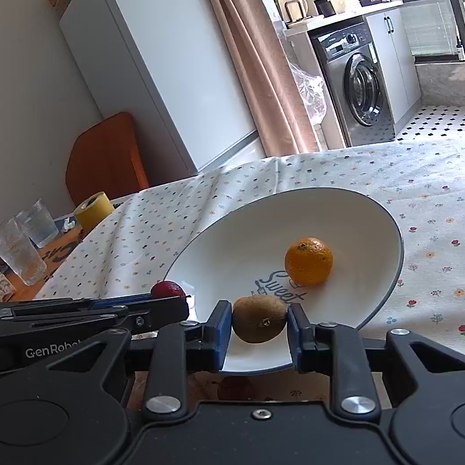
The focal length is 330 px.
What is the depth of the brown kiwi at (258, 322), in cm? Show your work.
True span: about 2.1 cm
Endpoints: (257, 343), (260, 294)
Span in the image = sqrt((260 - 257)^2 + (343 - 294)^2) = 49 px
Depth = focal length * true span / span in the image = 330 * 2.1 / 49 = 14.1 cm
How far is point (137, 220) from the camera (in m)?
0.549
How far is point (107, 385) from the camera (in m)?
0.063
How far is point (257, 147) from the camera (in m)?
1.300
